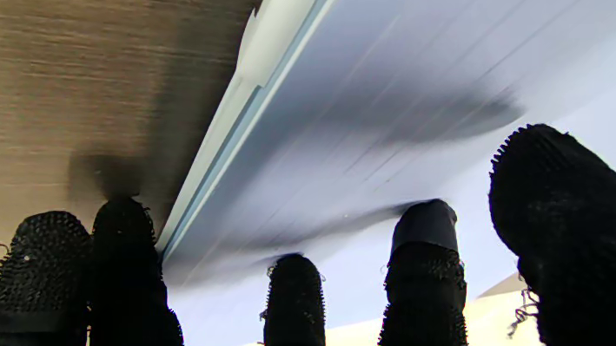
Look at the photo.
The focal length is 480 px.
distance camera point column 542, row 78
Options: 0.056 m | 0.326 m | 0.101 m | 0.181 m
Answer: 0.101 m
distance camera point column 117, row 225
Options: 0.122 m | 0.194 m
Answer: 0.122 m
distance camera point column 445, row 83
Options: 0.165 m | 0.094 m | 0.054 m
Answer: 0.094 m
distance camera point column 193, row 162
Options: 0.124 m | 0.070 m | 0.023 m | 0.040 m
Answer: 0.124 m
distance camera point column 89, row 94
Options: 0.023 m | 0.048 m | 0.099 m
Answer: 0.099 m
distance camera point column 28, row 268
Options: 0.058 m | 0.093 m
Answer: 0.093 m
